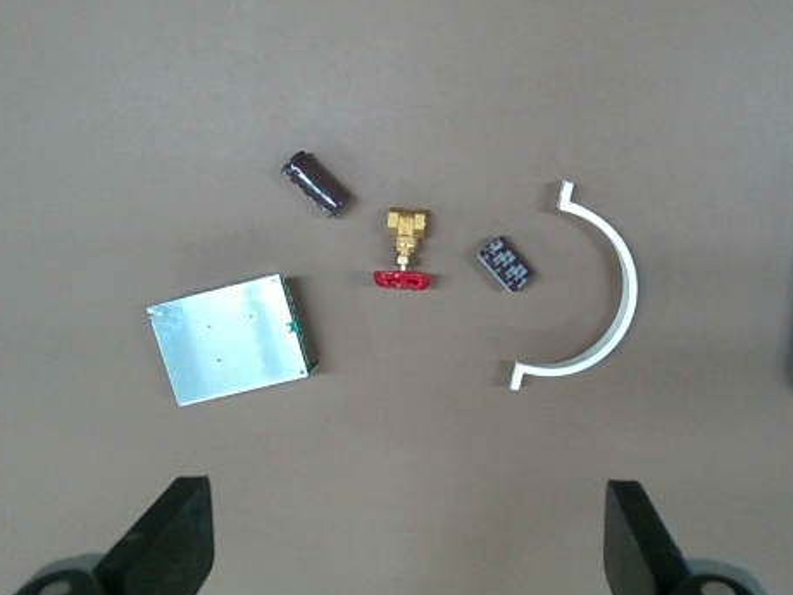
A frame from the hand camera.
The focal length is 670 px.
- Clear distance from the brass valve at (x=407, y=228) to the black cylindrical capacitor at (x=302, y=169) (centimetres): 3.8
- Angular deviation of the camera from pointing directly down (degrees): 13
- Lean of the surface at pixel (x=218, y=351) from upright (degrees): 89
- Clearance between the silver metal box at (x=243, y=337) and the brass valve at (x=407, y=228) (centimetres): 10.0
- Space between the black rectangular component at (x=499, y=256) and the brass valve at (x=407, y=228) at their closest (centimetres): 5.3
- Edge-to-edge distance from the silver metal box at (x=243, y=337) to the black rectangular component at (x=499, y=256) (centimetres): 17.4
